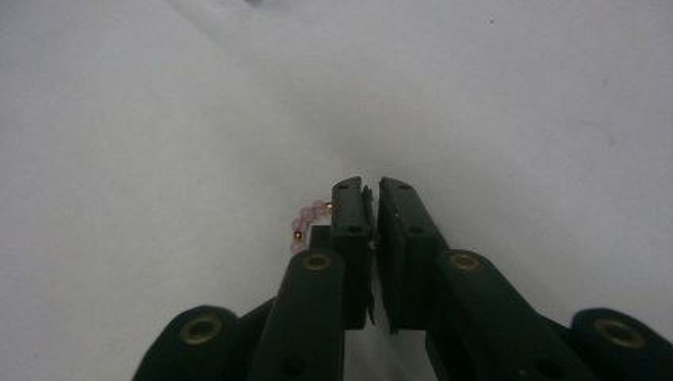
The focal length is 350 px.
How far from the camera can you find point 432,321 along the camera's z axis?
7.1 cm

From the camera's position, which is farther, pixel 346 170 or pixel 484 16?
pixel 484 16

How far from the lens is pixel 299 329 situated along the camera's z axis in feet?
0.173

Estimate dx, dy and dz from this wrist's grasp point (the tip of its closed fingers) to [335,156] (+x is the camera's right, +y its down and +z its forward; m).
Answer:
(-0.009, -0.019, 0.012)

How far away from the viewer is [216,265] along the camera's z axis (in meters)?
0.108

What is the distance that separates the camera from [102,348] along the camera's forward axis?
0.098 m

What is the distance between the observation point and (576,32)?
15.1cm

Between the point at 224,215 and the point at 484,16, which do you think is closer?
the point at 224,215

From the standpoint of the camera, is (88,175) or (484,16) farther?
(484,16)

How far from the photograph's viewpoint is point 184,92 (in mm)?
135

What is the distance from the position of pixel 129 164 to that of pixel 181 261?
0.042m

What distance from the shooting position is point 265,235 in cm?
11.2

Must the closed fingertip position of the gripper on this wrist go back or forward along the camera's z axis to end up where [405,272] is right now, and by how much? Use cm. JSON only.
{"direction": "back", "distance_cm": 4.0}

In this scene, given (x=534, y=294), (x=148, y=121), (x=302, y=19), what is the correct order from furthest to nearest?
(x=302, y=19)
(x=148, y=121)
(x=534, y=294)

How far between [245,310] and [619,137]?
147 millimetres

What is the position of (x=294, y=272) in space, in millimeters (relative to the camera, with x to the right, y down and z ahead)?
(-8, 16, 66)

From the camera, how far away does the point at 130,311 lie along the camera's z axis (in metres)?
0.102

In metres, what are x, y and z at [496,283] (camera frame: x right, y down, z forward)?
(0.029, 0.017, 0.062)

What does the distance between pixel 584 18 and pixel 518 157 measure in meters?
0.086

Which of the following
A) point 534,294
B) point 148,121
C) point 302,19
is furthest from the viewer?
point 302,19

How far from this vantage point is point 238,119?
13.0cm

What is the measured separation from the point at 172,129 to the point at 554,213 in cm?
13.9

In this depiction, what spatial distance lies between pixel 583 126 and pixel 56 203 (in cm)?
19.2

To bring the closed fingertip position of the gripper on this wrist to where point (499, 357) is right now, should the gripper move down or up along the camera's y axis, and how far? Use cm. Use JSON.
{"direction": "down", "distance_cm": 1.6}

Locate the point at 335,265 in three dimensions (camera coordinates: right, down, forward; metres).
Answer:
(0.000, 0.015, 0.068)

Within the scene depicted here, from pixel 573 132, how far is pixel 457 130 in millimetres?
44

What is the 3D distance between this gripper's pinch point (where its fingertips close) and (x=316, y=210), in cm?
1.6
